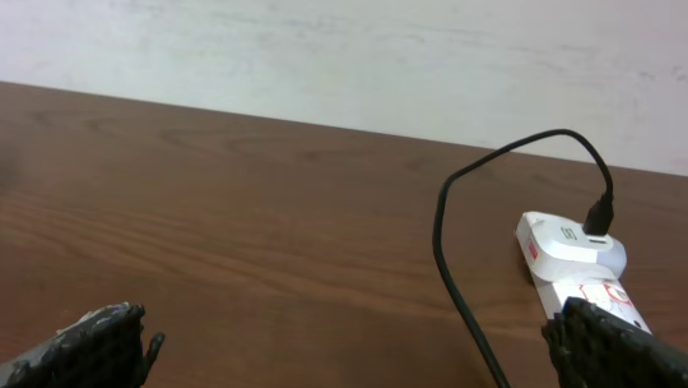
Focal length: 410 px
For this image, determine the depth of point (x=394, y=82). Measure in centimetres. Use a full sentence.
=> The range from the camera to point (x=394, y=82) is 56.7 centimetres.
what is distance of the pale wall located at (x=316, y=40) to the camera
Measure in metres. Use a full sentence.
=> The estimated depth of the pale wall located at (x=316, y=40) from the camera is 0.555 metres.
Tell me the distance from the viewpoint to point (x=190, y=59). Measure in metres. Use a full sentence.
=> In camera coordinates, point (x=190, y=59) has a depth of 0.593 metres.
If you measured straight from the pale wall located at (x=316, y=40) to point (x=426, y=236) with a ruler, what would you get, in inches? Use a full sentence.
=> The distance from the pale wall located at (x=316, y=40) to point (x=426, y=236) is 12.3 inches.
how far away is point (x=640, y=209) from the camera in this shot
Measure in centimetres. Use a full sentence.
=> Point (x=640, y=209) is at a depth of 48.8 centimetres.
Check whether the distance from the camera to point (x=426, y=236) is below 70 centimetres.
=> yes
